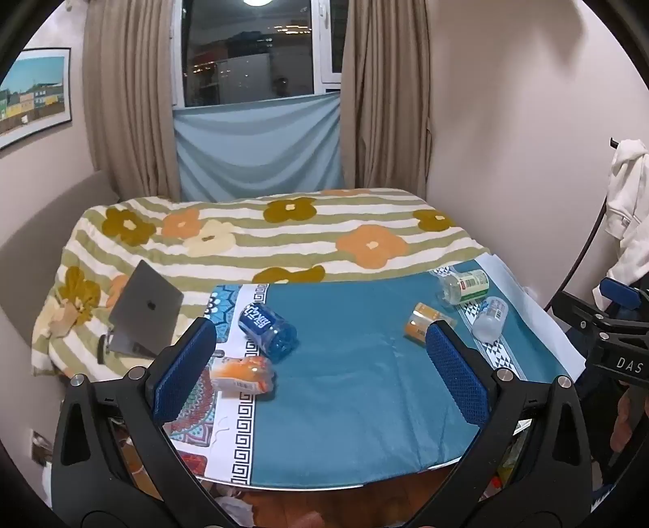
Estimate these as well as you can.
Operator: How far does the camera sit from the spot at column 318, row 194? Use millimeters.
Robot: about 1325 millimeters
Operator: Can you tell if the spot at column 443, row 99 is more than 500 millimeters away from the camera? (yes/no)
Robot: yes
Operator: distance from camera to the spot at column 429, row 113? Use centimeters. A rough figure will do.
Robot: about 127 centimeters
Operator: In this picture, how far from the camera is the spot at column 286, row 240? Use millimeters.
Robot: about 987 millimeters
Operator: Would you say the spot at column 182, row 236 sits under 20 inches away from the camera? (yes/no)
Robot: no
